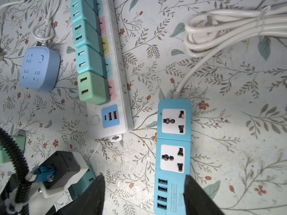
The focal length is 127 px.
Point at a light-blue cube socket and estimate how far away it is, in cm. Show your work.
Pixel: (38, 68)
Edge pixels: (35, 89), (46, 45)
Size in pixels = √((46 − 35)² + (89 − 45)²) = 45 px
Actual size ≈ 10.2 cm
Distance = focal length × actual size / size in pixels = 127 × 10.2 / 45 = 28.8 cm
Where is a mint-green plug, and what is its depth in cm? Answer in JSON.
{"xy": [0, 157], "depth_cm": 32.1}
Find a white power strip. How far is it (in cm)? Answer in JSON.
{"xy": [111, 78], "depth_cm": 22.8}
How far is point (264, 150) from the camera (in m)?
0.171
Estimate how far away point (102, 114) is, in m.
0.227
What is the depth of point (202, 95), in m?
0.204
